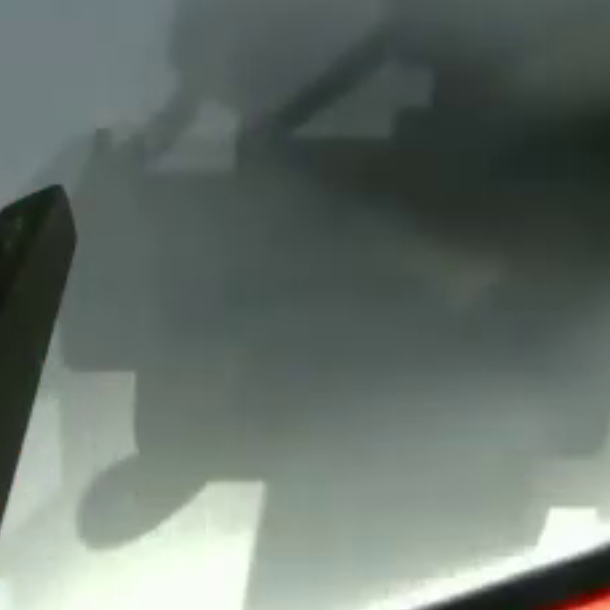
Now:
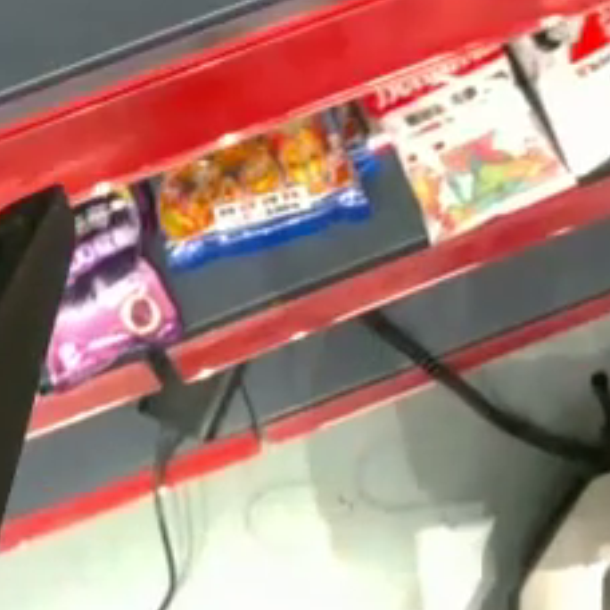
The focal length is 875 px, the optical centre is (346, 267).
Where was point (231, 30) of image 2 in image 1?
out of view
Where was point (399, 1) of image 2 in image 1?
out of view
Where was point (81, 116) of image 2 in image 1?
out of view
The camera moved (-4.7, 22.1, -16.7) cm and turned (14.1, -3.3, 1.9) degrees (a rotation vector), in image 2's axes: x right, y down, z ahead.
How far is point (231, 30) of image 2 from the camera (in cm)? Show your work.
In image 1: out of view, so can't triangulate
Depth ≈ 29.2 cm
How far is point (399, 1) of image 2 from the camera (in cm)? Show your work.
In image 1: out of view, so can't triangulate
Depth ≈ 29.5 cm
